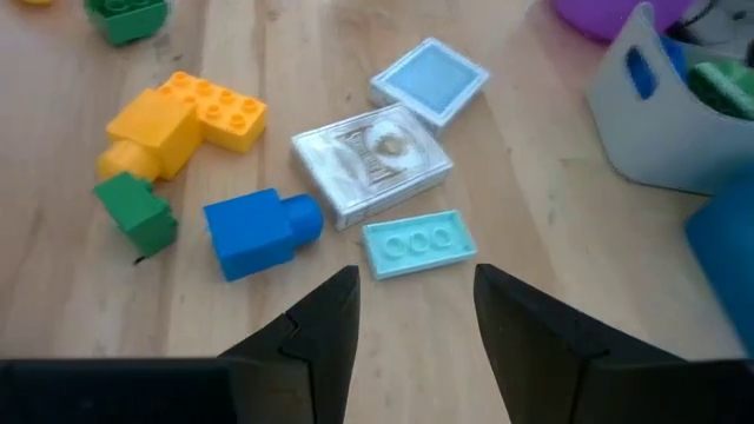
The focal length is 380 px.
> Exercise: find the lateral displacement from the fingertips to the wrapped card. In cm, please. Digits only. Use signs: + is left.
1.7
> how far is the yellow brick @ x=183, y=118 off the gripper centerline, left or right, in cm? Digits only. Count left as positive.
12.5
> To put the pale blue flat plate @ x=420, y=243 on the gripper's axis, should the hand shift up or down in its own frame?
down
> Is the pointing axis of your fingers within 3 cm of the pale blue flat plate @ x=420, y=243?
no
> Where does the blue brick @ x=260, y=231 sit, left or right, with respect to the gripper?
left
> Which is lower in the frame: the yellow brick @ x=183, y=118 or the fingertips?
the fingertips
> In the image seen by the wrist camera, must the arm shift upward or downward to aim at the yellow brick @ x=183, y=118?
up
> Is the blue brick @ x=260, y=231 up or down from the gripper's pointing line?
down
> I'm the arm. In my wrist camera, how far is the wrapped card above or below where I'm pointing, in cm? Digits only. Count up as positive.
0.1
